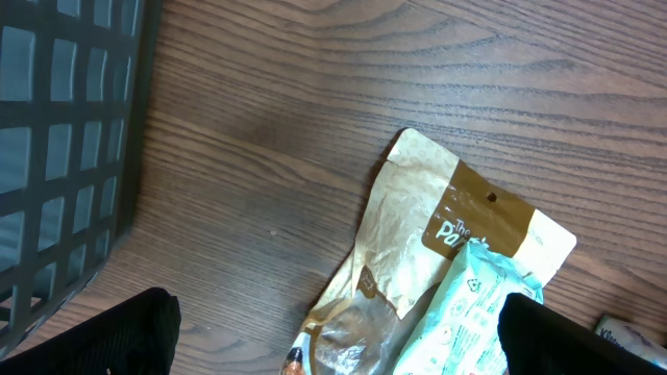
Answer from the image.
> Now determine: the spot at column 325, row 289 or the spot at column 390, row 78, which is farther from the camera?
the spot at column 325, row 289
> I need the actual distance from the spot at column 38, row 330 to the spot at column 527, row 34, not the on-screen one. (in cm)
about 45.3 centimetres
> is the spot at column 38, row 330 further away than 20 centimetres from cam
yep
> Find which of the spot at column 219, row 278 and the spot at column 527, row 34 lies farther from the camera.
the spot at column 219, row 278
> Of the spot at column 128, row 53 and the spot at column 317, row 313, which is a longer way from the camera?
the spot at column 317, row 313
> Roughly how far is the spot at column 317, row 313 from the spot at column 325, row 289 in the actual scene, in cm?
about 1.9 centimetres
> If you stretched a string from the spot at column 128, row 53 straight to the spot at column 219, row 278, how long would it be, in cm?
about 17.1 centimetres
